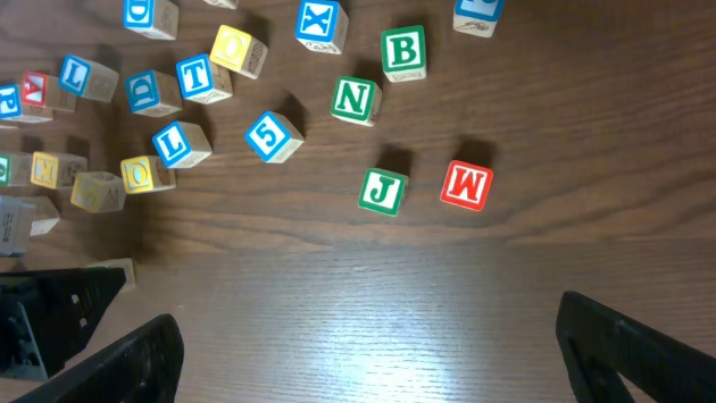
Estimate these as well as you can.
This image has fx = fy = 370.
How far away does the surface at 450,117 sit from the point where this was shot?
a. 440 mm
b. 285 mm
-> b. 285 mm
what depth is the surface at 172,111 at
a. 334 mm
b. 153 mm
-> a. 334 mm
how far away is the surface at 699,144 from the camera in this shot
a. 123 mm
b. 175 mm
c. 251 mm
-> c. 251 mm
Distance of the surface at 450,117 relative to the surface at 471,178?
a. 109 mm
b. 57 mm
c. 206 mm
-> b. 57 mm
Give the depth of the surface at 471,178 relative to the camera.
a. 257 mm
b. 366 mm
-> a. 257 mm
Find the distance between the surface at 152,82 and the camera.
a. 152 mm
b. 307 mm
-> b. 307 mm
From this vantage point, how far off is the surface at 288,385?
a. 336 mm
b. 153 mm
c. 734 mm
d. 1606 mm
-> a. 336 mm
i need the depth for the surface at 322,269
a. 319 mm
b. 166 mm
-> a. 319 mm
